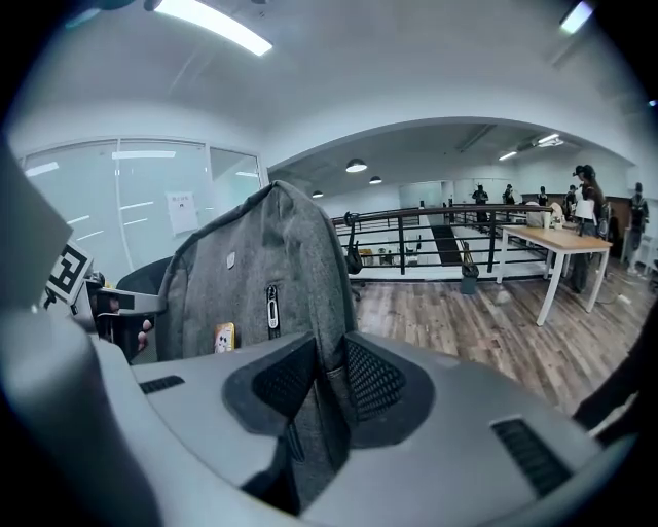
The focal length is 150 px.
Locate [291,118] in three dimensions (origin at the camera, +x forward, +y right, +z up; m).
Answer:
(2.044, -0.702, 2.325)

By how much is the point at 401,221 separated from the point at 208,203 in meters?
2.50

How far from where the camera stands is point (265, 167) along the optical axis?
2.42 meters

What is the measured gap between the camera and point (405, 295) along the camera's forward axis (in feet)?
5.71

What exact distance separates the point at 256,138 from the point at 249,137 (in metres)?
0.17

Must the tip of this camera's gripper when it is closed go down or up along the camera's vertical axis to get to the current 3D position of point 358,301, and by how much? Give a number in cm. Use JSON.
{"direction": "down", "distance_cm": 48.9}

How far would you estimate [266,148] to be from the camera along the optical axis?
2380mm

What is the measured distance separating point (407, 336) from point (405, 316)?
26.6 cm

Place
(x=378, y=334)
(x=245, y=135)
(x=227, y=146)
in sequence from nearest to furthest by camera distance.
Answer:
(x=378, y=334), (x=227, y=146), (x=245, y=135)

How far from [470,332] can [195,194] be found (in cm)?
316.5

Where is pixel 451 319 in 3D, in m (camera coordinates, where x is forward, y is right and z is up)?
(1.192, 1.119, -0.590)

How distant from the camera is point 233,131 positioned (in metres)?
1.76

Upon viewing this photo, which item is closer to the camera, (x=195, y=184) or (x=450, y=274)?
(x=195, y=184)

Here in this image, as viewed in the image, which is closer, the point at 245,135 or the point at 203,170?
the point at 203,170

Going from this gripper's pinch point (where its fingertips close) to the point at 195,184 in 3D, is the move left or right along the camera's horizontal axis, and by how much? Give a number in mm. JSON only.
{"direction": "left", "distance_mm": 1642}

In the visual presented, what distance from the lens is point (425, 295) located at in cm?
164.9

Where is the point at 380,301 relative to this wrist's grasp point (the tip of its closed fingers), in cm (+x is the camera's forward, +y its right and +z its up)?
(165.6, 57.6, -47.1)

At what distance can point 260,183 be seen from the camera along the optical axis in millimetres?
2360

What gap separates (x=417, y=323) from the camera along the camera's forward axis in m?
1.28

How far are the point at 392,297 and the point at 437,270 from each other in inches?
36.48

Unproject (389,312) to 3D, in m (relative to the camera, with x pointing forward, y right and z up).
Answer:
(1.534, 0.593, -0.586)

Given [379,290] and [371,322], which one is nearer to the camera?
[371,322]

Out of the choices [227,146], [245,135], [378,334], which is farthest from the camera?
[245,135]

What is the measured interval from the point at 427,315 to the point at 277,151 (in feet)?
10.61

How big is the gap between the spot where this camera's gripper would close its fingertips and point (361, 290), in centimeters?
204.4

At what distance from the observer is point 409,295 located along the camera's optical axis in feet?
5.67

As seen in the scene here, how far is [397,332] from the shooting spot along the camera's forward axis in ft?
4.05
